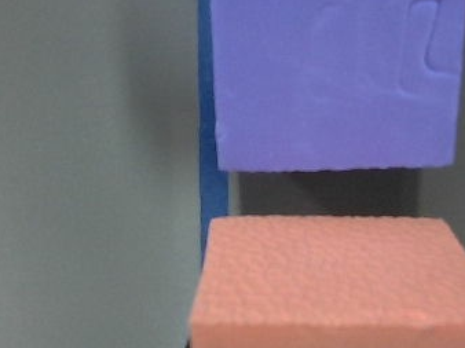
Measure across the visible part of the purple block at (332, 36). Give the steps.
True size ≈ 5.9 cm
Opposite edges: (213, 39), (463, 33)
Apparent size = √((463 − 213)² + (39 − 33)²) = 250 px
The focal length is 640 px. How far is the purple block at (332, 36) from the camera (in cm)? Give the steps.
Depth = focal length × true size ÷ apparent size = 640 × 5.9 ÷ 250 = 15.1 cm
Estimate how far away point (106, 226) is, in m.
0.226
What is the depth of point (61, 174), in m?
0.221
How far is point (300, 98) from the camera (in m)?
0.154
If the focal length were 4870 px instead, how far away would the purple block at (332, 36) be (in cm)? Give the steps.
Depth = focal length × true size ÷ apparent size = 4870 × 5.9 ÷ 250 = 114.9 cm
